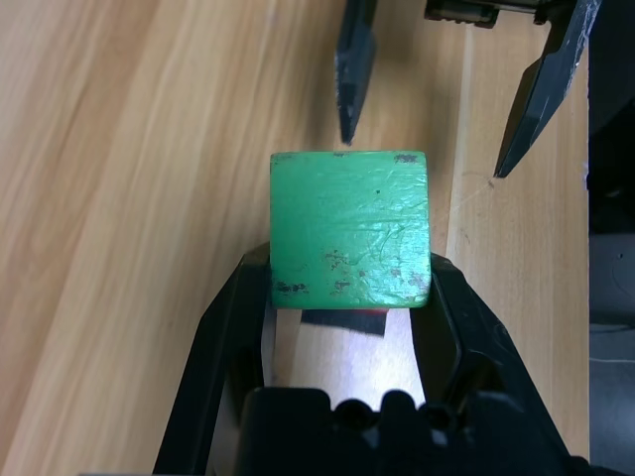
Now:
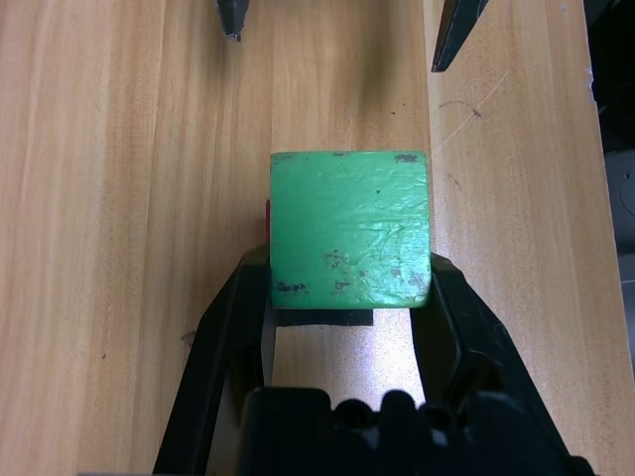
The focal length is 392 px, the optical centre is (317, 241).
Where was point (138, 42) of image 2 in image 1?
[236, 87]
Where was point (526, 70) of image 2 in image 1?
[535, 157]
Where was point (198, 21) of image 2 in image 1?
[284, 79]
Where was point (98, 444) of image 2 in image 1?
[154, 391]
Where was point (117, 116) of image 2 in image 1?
[211, 141]
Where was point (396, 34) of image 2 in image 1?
[436, 112]
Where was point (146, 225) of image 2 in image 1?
[219, 228]
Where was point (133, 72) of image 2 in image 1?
[228, 110]
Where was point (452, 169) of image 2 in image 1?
[465, 225]
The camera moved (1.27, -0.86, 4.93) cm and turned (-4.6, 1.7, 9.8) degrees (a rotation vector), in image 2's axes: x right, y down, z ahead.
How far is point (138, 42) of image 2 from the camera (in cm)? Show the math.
In image 1: (236, 87)
Lens distortion: small
Without the rotation = (236, 87) rotated by (4.6, -1.7, -9.8) degrees = (192, 66)
Disparity in x = 192 - 138 = 54 px
Pixels from centre = 192 - 317 = -125 px
Depth = (focal length * move right - pixels from centre * move ahead) / disparity = (392 * 1.27 - (-125) * 4.93) / 54 = (497.84 - (-616.25)) / 54 = 1114.09 / 54 = 20.6 cm
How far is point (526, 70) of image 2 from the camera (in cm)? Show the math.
In image 1: (535, 157)
Lens distortion: small
Without the rotation = (535, 157) rotated by (4.6, -1.7, -9.8) degrees = (505, 90)
Disparity in x = 505 - 526 = -21 px
Pixels from centre = 505 - 317 = 188 px
Depth = (focal length * move right - pixels from centre * move ahead) / disparity = (392 * 1.27 - 188 * 4.93) / (-21) = (497.84 - 926.84) / (-21) = -429 / (-21) = 20.4 cm
